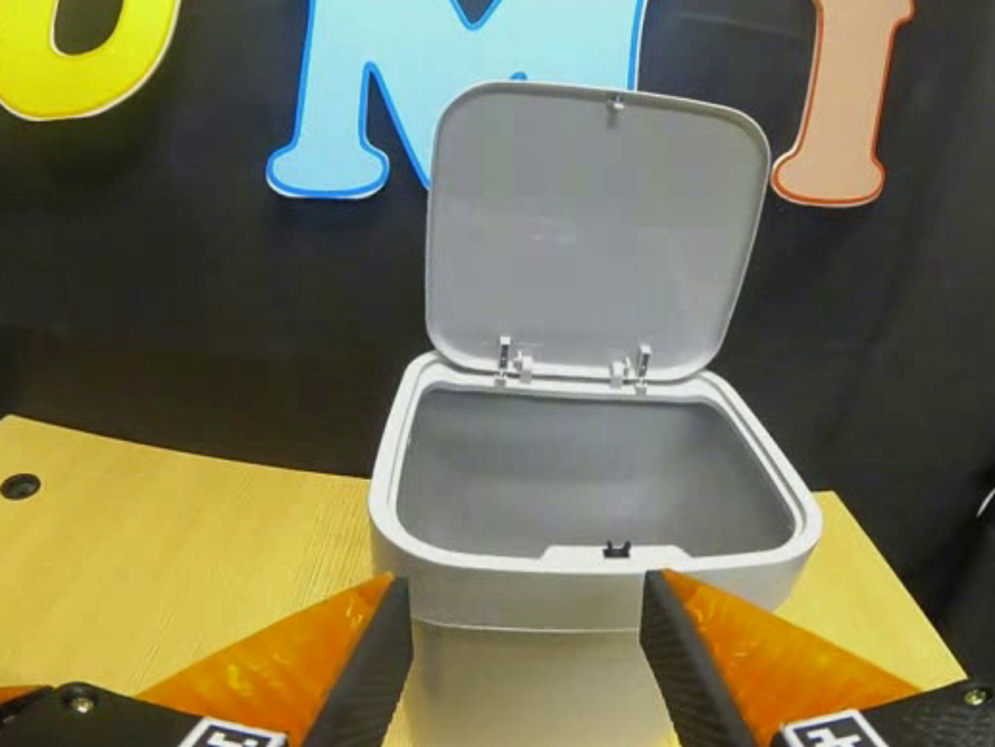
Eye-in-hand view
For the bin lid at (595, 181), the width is 0.188 metres.
